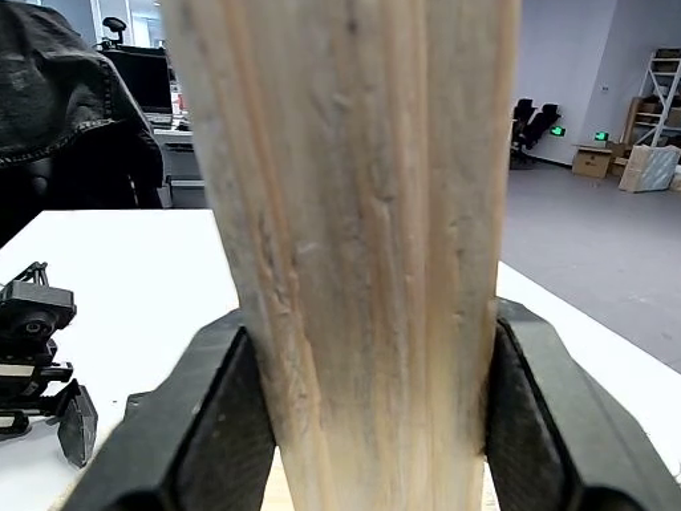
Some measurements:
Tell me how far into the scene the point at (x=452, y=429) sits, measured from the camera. Around 7.5 cm.
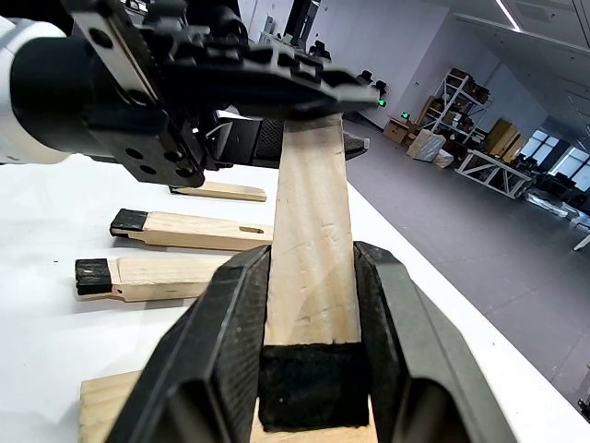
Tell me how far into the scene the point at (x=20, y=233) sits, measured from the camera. Around 24.6 cm.
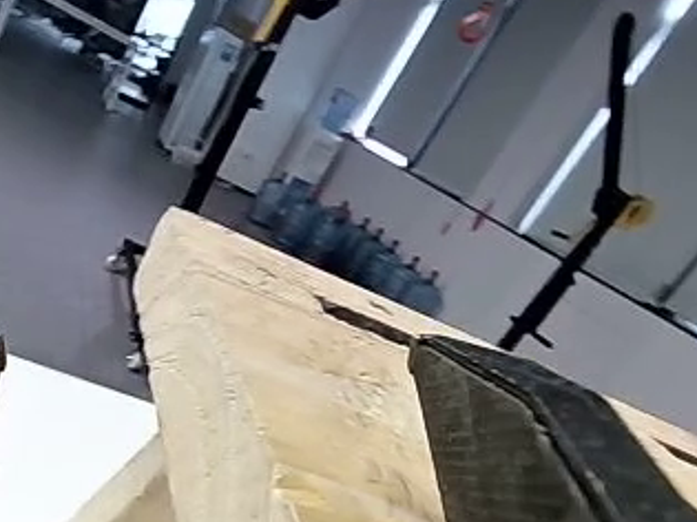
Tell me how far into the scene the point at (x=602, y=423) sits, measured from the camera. Around 7.5 cm.
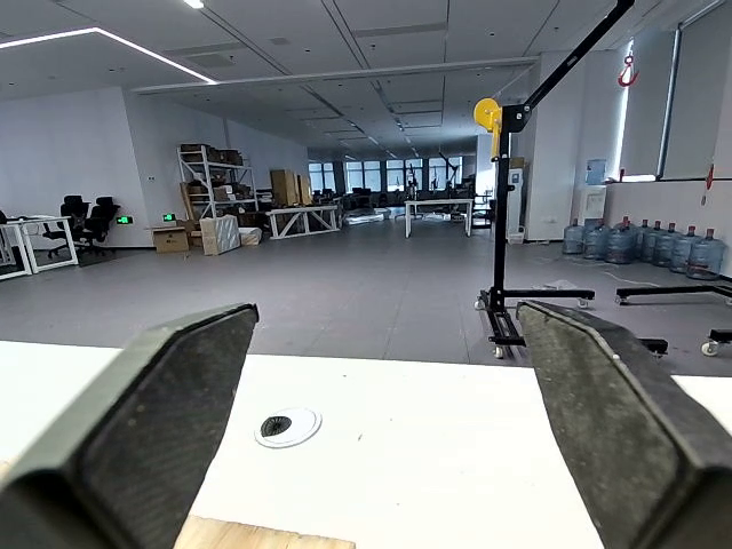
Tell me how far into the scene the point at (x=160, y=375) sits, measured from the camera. Around 6.1 cm.
